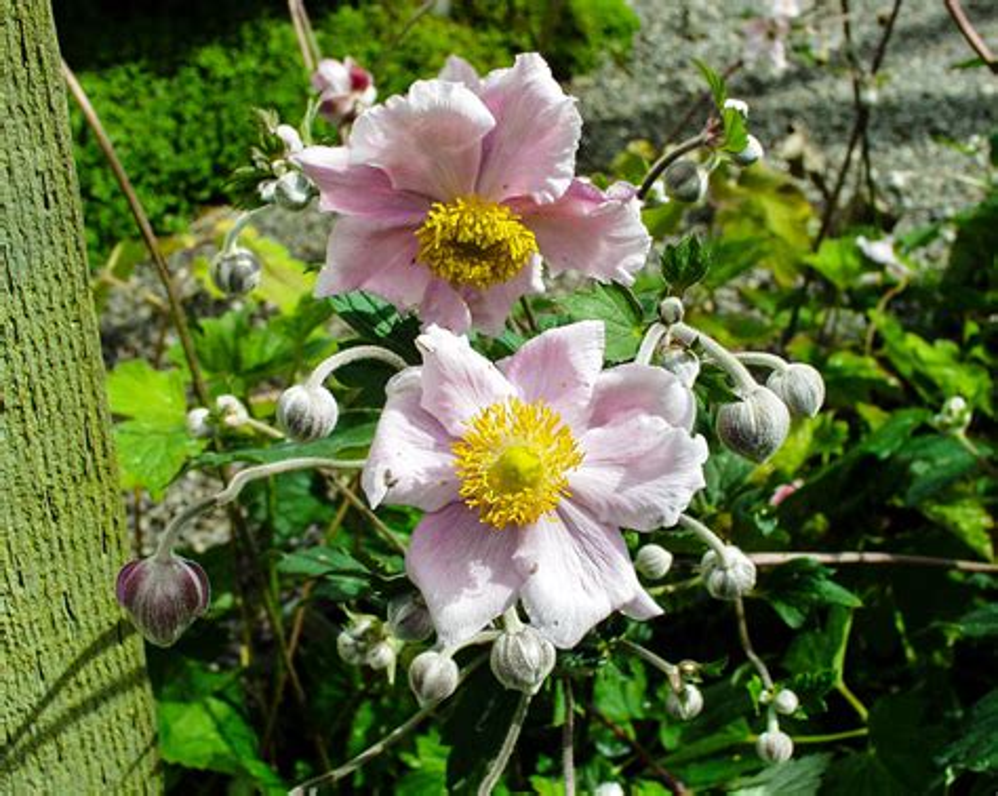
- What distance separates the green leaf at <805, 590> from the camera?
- 46.3 cm
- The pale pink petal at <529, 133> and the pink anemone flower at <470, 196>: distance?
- 2.0 cm
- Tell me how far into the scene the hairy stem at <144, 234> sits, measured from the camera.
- 43.6 cm
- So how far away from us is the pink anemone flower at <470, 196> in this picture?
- 37.1 cm
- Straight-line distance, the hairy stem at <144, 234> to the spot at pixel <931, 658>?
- 27.1 cm
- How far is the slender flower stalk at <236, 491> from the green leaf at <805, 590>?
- 16.9 cm
